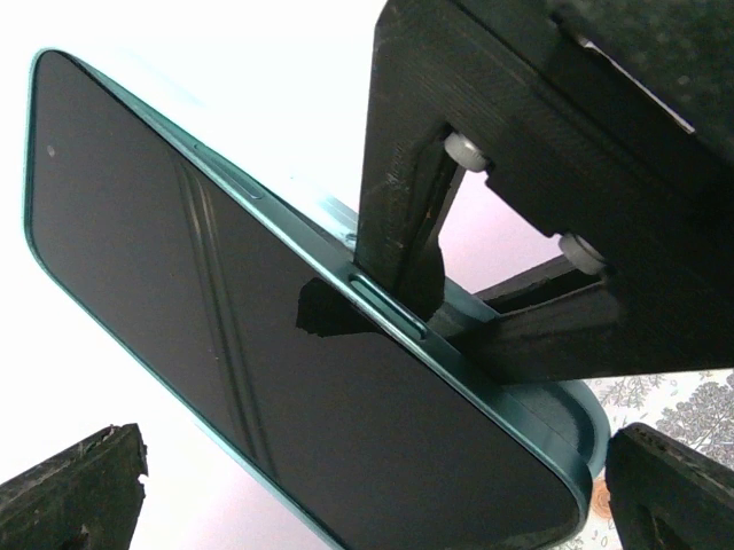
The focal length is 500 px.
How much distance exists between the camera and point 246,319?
0.113m

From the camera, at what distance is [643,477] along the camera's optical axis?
0.081 metres

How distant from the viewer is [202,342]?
12.5 cm

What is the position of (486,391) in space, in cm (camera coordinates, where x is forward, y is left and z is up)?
(9.3, -2.2, -2.2)

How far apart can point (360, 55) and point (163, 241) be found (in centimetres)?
42.7

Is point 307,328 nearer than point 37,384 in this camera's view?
Yes

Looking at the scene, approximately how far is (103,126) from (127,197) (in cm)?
1.6

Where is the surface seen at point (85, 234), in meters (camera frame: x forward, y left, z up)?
(0.128, 0.073, 0.011)

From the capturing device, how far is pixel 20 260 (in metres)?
0.344

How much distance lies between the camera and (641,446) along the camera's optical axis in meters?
0.082

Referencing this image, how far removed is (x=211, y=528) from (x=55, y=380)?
0.615 feet

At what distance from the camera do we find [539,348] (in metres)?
0.081

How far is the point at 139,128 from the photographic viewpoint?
0.333 ft

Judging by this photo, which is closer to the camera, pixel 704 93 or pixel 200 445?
pixel 704 93

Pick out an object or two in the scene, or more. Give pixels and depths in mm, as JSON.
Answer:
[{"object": "phone", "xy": [221, 345], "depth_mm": 122}]

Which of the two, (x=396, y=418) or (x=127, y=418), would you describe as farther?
(x=127, y=418)

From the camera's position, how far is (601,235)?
0.206 feet

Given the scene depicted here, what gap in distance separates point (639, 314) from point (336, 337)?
5.6cm
